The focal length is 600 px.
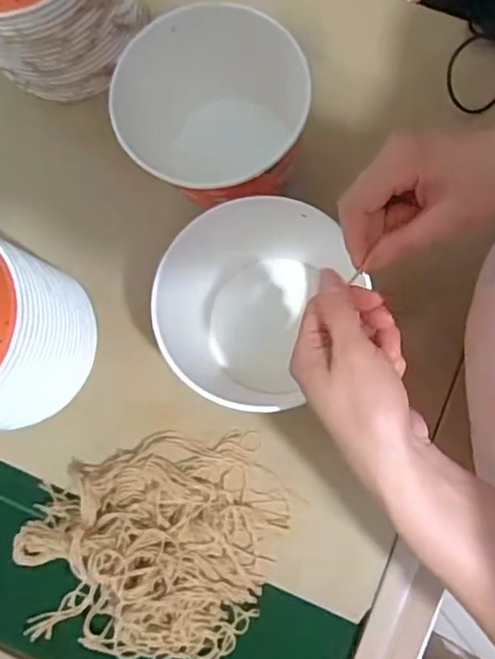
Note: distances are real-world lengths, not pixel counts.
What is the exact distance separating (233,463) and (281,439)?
0.161 ft

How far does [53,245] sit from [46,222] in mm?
25

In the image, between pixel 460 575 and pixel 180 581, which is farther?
pixel 180 581

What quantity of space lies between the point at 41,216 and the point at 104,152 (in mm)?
93

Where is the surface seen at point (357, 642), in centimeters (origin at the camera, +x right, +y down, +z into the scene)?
(10.0, 27.0, 53.6)

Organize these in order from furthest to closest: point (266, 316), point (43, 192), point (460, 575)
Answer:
point (43, 192), point (266, 316), point (460, 575)

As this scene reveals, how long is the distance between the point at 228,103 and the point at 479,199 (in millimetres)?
347

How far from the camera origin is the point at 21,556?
58.3 centimetres

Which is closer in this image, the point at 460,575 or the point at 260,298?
the point at 460,575

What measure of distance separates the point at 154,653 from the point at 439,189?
464 mm

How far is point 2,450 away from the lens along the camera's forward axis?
605mm

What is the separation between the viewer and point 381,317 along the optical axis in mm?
343

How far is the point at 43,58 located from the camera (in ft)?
1.865

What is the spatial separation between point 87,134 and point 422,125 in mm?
359

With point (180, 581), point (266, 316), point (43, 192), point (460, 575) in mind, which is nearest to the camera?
point (460, 575)

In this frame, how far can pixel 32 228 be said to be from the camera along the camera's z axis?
633 mm

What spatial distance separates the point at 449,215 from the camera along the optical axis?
0.324 m

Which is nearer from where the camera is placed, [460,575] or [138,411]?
[460,575]

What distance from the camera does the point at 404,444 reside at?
30.4cm

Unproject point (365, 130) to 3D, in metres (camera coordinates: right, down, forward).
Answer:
(0.131, -0.221, 0.629)

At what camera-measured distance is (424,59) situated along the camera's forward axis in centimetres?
61.3

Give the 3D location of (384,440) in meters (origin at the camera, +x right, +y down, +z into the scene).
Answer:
(0.071, 0.055, 0.303)

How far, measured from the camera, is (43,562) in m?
0.581
